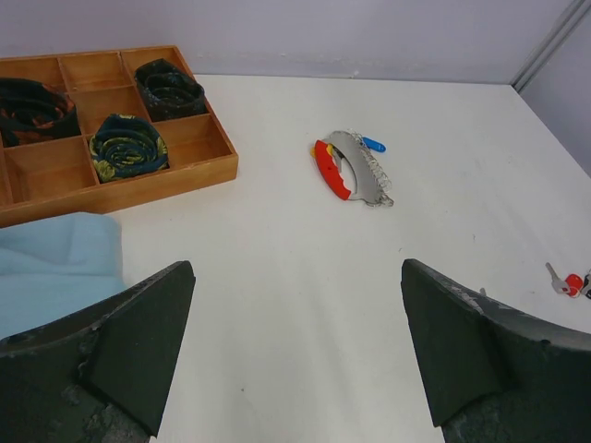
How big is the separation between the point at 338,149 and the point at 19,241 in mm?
443

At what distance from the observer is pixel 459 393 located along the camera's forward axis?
0.095 meters

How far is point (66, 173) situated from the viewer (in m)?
0.440

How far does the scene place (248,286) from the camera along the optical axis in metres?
0.432

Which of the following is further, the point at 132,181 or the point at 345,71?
the point at 345,71

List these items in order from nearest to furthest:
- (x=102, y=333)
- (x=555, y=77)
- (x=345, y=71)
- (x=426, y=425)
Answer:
(x=102, y=333), (x=426, y=425), (x=345, y=71), (x=555, y=77)

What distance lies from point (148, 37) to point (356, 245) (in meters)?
0.459

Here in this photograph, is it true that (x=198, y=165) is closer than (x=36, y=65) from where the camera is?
Yes

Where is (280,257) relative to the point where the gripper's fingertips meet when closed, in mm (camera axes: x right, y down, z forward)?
(-24, 29, 314)

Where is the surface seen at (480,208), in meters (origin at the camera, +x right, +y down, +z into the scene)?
(0.300, -0.021, 0.600)

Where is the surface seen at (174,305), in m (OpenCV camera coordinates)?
(-0.044, 0.030, 0.125)

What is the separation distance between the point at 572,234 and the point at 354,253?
0.415 m

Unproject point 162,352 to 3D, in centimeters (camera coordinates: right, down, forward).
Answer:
(-4.4, 4.2, 11.4)

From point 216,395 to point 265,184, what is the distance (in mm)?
284

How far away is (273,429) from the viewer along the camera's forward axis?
1.165 ft

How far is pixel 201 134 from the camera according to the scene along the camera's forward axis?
52.9cm

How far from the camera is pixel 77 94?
1.578ft

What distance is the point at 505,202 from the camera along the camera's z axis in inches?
24.51

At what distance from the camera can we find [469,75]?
2.770ft

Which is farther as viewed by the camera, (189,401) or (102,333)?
(189,401)

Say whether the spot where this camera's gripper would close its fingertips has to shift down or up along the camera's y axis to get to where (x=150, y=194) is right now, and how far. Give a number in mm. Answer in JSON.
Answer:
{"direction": "up", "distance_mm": 52}

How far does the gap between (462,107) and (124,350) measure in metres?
0.822

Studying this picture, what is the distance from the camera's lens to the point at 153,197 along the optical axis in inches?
18.07

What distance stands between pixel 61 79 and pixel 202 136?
0.214 m

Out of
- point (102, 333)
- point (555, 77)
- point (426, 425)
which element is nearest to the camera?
point (102, 333)

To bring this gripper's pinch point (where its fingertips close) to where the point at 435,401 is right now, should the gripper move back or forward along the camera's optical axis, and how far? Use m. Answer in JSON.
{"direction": "back", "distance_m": 0.037}

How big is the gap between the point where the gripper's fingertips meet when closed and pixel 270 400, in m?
0.277
